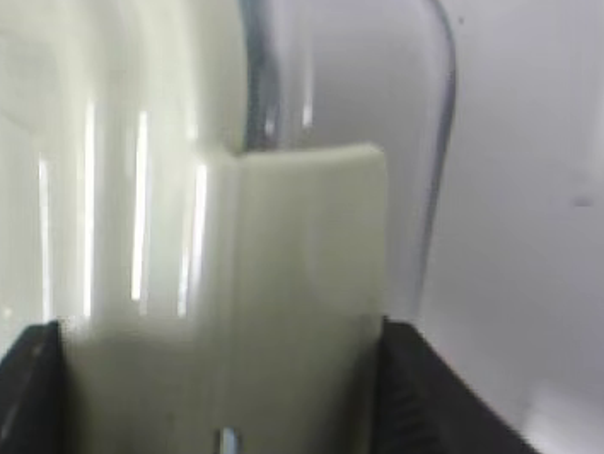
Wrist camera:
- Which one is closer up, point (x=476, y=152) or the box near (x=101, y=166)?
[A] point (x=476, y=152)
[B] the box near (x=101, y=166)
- B
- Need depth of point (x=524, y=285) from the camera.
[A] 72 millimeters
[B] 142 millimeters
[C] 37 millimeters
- B
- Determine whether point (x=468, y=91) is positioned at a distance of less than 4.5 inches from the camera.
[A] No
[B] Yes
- A
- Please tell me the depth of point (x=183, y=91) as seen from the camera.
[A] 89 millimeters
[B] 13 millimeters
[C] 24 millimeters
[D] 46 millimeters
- A
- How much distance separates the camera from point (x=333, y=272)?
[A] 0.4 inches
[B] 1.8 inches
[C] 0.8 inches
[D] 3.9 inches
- D
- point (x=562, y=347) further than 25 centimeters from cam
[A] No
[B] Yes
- A
